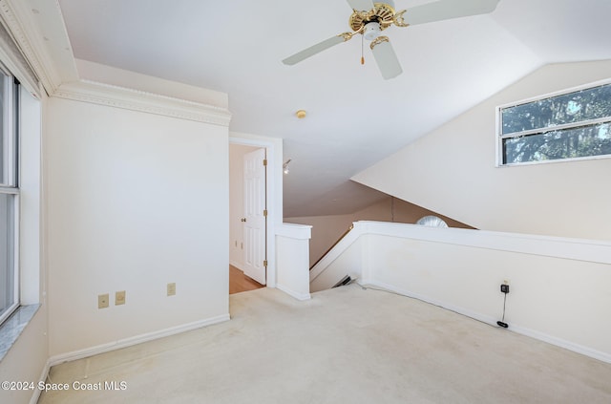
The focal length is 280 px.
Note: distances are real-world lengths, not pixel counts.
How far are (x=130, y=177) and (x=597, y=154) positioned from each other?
441 cm

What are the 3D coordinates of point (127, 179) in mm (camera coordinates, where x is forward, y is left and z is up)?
(2301, 1471, 189)

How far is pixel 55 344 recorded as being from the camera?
6.73 ft

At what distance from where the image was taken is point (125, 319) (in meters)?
2.31

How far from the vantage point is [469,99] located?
11.6ft

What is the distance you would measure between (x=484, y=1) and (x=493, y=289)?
2648mm

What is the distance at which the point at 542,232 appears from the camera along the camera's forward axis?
317 centimetres

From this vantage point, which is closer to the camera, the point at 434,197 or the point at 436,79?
the point at 436,79

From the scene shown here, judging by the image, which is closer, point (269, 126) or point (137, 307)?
point (137, 307)

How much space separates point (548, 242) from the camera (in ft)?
8.27

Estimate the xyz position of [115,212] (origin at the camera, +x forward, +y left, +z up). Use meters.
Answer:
(2.26, 1.53, -0.09)

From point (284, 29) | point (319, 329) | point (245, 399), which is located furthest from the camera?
point (319, 329)

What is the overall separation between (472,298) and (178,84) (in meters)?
3.70

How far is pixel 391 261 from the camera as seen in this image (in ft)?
12.6

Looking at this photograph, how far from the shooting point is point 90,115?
2.16 meters

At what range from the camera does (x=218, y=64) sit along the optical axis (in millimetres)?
2459

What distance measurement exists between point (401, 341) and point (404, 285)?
134 cm

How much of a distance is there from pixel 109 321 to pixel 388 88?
3.49m

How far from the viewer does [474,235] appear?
119 inches

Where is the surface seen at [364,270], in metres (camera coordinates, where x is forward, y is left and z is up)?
(4.07, -0.86, -1.00)

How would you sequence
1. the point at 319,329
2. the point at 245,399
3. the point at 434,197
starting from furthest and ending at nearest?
the point at 434,197, the point at 319,329, the point at 245,399

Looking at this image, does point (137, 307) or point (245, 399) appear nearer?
point (245, 399)

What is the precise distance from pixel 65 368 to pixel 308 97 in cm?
314
